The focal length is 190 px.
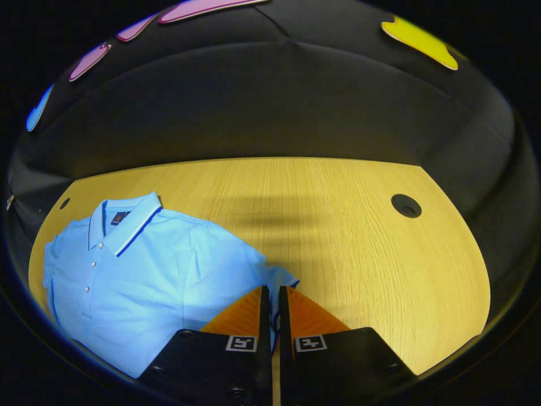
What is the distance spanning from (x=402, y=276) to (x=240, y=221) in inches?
8.22

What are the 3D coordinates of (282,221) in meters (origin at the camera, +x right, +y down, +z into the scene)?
(0.014, 0.025, 0.219)

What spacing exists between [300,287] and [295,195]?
14.5 cm

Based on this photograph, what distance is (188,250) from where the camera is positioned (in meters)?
0.186

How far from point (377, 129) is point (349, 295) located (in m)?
0.283

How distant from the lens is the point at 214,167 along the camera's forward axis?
0.324 meters

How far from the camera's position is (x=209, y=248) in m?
0.188

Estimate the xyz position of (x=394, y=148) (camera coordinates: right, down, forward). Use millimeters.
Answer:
(238, -122, 274)

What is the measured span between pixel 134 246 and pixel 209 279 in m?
0.127

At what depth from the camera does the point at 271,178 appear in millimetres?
288

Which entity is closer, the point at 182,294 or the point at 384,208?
the point at 182,294

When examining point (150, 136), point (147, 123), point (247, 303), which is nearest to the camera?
point (247, 303)

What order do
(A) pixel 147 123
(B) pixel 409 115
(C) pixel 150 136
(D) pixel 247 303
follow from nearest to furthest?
(D) pixel 247 303 < (B) pixel 409 115 < (A) pixel 147 123 < (C) pixel 150 136

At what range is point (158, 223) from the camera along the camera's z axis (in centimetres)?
21.8

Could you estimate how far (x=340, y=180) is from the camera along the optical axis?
0.908 feet

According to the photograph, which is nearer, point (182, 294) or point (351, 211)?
point (182, 294)

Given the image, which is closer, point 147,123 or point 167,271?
point 167,271

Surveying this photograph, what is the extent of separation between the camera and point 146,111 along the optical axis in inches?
8.40

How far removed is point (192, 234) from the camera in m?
0.202

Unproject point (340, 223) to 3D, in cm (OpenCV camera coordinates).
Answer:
(8.7, 2.9, 21.0)

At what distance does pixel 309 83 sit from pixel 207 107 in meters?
0.152

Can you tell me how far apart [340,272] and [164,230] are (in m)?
0.219

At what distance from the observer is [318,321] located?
0.081 metres
